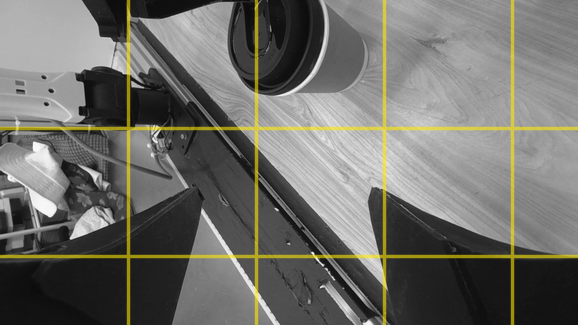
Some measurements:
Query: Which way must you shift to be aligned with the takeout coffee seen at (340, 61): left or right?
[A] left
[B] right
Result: [B]
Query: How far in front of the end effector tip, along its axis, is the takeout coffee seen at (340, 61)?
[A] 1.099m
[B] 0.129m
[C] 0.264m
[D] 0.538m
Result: [B]
